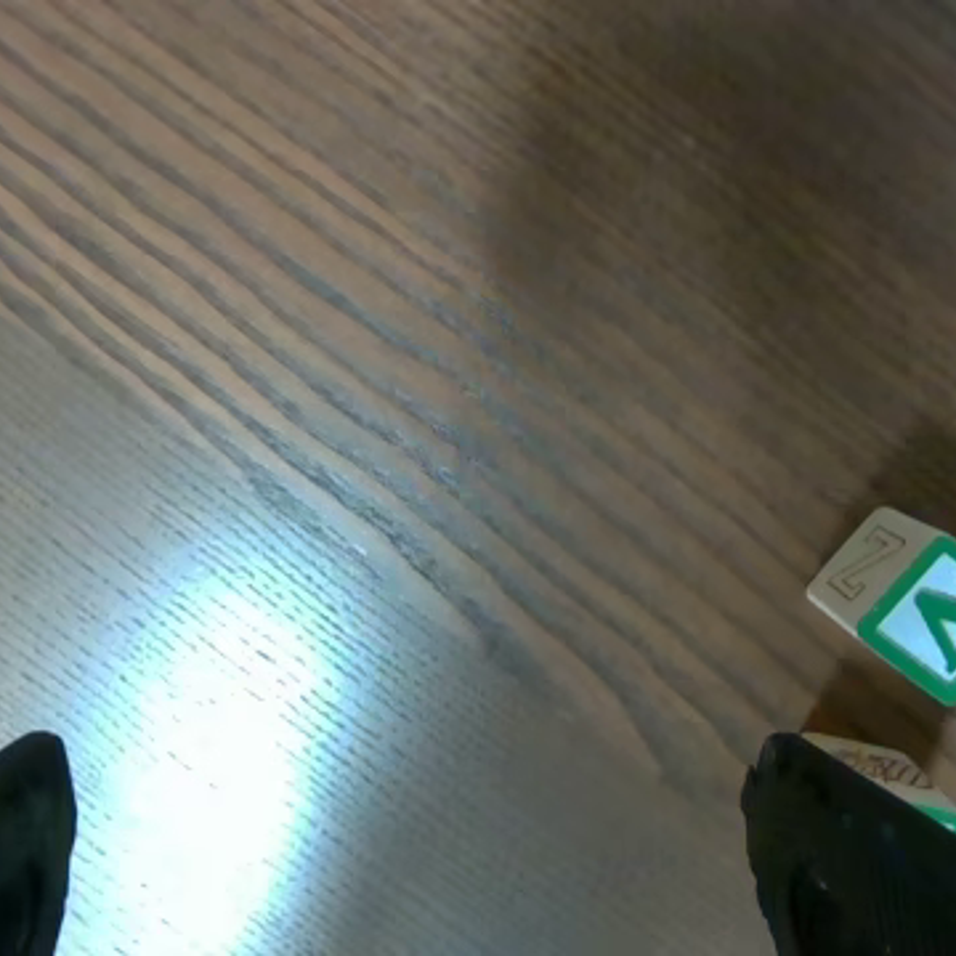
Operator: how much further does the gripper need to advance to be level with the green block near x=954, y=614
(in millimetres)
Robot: 89
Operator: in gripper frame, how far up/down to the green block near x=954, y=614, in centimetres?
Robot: down: 4.0
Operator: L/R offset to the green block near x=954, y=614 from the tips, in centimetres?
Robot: right: 12.5
